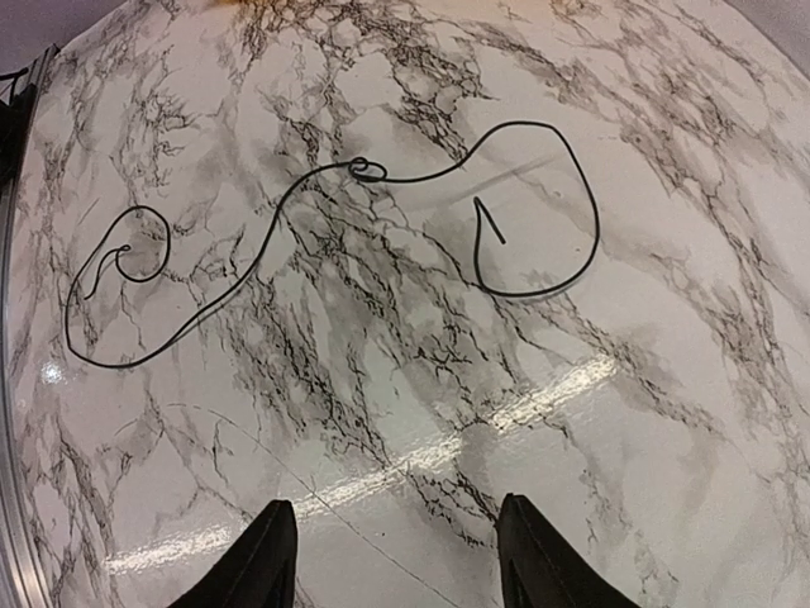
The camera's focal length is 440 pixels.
How far must the jaws travel forward to reach the level of the marble?
1: 10.4 cm 2: 7.1 cm
-> 1: 10.4 cm
Identify whether the marble is left or right of the gripper in the image.
1: right 2: left
-> 2: left
